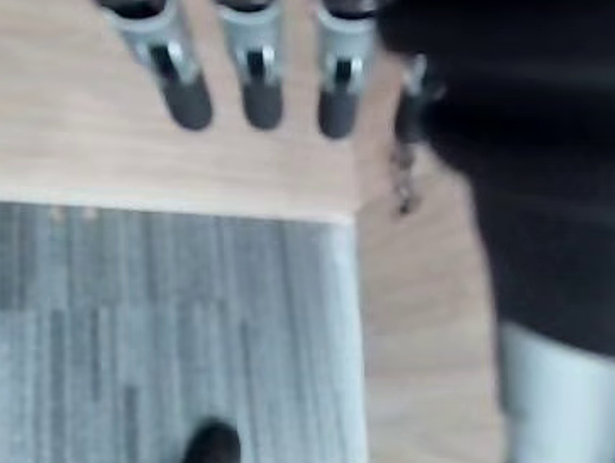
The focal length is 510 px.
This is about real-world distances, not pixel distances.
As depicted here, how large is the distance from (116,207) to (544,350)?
0.623 meters

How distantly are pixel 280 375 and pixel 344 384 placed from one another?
0.372 ft

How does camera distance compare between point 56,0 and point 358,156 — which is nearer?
point 56,0

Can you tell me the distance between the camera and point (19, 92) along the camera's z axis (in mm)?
543

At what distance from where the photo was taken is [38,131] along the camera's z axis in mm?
545

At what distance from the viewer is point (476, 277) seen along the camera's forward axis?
2.060ft

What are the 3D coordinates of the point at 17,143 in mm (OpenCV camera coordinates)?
(-293, -90, 532)

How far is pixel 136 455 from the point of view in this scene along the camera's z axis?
1.920 feet

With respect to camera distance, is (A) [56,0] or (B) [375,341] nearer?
(A) [56,0]

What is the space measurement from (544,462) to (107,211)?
1.994 feet

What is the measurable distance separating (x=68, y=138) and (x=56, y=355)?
0.764 ft

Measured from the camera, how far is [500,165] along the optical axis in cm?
6.2

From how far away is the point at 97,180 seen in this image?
56.9 cm

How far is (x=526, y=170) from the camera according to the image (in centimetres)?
5.9

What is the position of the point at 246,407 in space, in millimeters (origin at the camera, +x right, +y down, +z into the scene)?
(-79, 226, 670)

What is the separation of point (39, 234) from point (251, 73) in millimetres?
525

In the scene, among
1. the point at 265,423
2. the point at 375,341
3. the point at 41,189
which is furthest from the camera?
the point at 375,341

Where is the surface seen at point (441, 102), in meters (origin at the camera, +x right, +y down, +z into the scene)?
(0.018, -0.018, 0.068)

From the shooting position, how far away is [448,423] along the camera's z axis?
2.222 ft

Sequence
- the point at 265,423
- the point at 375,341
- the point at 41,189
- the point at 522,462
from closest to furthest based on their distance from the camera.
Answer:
the point at 522,462, the point at 41,189, the point at 265,423, the point at 375,341

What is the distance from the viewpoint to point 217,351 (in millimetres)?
667

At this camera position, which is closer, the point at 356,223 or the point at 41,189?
the point at 41,189

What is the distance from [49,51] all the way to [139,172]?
0.513ft
